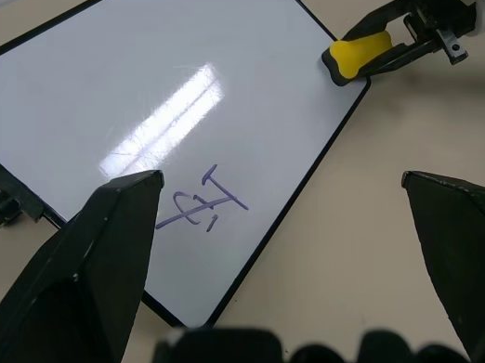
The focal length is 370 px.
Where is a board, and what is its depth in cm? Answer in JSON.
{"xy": [187, 73], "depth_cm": 27.2}
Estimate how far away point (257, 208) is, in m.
0.262
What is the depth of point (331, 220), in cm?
27.5
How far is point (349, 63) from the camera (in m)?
0.343
